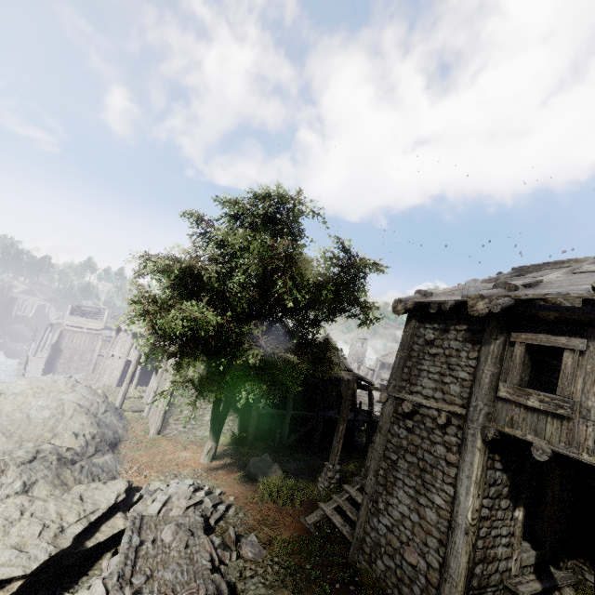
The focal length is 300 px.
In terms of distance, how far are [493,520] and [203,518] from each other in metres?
7.78

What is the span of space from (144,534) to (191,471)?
5922 mm

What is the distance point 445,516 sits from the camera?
6.74 meters

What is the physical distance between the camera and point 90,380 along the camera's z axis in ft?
113

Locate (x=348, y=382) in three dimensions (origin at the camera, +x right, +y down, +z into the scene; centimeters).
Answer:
(225, 377, 1319)

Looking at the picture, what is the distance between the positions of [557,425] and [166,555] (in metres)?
9.23

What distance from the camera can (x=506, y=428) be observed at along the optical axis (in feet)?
20.9

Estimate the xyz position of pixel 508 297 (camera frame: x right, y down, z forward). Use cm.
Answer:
(473, 1, 668)

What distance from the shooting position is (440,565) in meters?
6.50

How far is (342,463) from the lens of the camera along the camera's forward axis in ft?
57.8

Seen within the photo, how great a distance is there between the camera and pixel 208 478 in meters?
13.1

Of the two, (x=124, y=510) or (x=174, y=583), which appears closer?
(x=174, y=583)

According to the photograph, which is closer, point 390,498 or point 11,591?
point 11,591

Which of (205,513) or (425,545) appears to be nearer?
(425,545)

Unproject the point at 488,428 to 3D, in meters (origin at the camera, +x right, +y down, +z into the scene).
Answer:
(4.22, 2.89, 6.57)

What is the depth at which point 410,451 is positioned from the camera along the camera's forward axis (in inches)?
316

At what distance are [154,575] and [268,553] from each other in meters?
3.11

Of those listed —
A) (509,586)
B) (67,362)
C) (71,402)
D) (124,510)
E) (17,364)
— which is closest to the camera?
(509,586)

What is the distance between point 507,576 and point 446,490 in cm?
228

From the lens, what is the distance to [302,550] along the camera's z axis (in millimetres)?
8562

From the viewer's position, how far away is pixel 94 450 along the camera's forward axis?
13.0 m

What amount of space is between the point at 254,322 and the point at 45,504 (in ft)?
25.0

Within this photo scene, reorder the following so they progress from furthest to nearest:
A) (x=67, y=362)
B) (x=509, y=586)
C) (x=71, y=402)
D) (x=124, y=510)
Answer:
(x=67, y=362)
(x=71, y=402)
(x=124, y=510)
(x=509, y=586)
